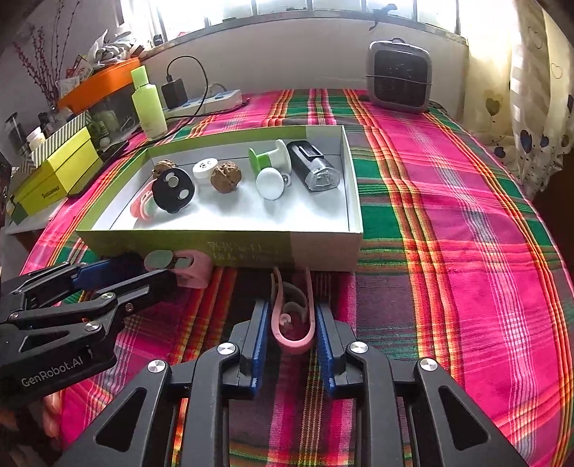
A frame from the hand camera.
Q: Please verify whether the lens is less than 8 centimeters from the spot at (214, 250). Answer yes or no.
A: no
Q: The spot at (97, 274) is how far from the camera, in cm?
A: I'd say 12.2 centimeters.
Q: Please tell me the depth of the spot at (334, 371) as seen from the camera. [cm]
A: The depth is 6.8 centimeters.
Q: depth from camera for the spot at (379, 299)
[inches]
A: Close to 4.9 inches.
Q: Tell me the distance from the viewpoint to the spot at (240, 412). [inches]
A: 3.5 inches or so.
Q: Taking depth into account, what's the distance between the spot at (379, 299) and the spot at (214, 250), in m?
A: Approximately 0.103 meters.
